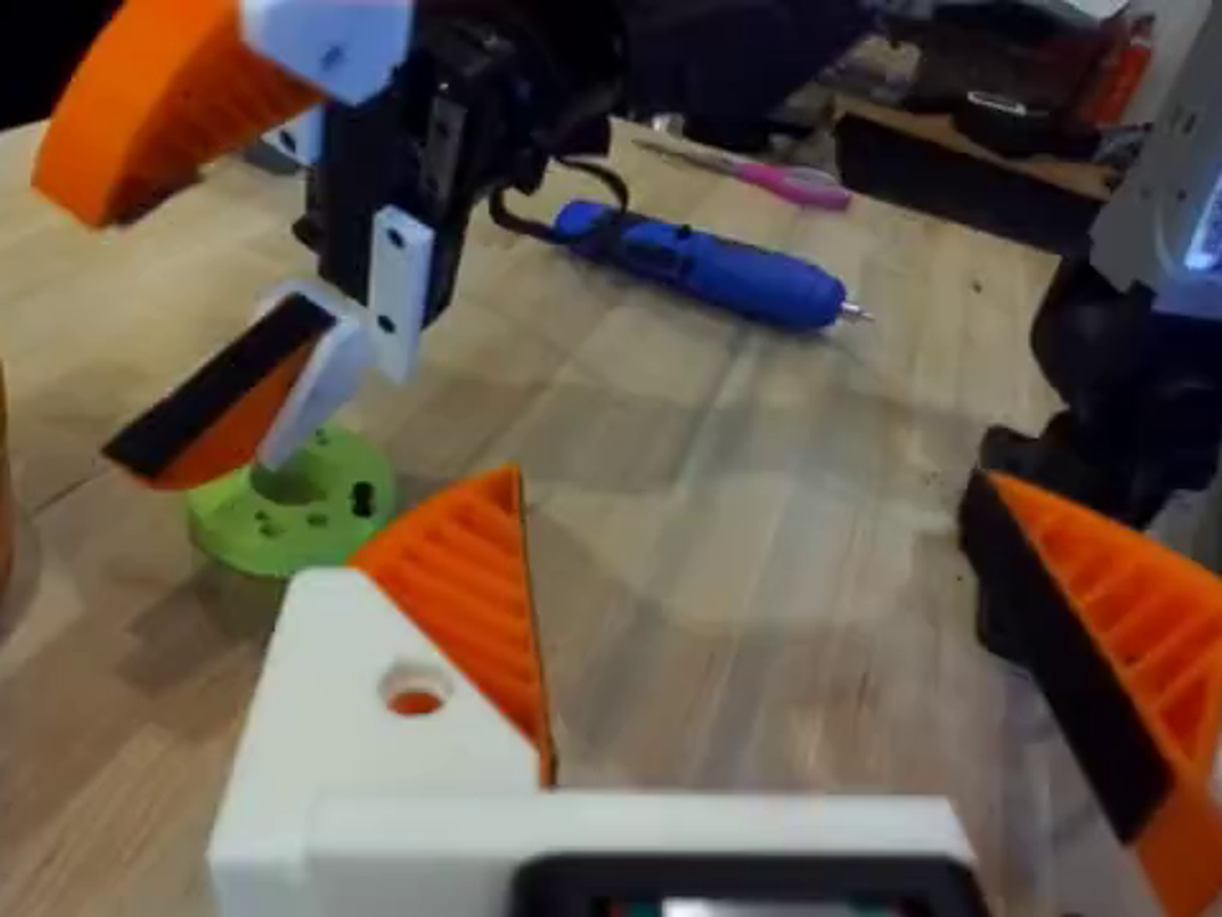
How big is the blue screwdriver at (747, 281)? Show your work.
Physical size ≈ 23.5 cm
Edges: (556, 226), (872, 317)
Apparent size = √((872 - 556)² + (317 - 226)²) = 329 px
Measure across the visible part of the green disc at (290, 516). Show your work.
Physical size ≈ 8.3 cm
Edges: (210, 554), (390, 469)
Apparent size = √((390 - 210)² + (554 - 469)²) = 199 px
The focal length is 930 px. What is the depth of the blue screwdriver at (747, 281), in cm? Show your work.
Distance = focal length · physical size / apparent size = 930 · 23.5 / 329 = 66.4 cm
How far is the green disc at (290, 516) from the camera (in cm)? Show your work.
Distance = focal length · physical size / apparent size = 930 · 8.3 / 199 = 38.8 cm
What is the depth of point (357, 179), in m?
0.284
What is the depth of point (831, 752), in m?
0.353
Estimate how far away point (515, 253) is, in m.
0.659
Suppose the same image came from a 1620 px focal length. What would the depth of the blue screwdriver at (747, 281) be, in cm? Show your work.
Distance = focal length · physical size / apparent size = 1620 · 23.5 / 329 = 115.7 cm
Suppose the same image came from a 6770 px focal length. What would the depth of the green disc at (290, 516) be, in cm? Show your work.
Distance = focal length · physical size / apparent size = 6770 · 8.3 / 199 = 282.4 cm
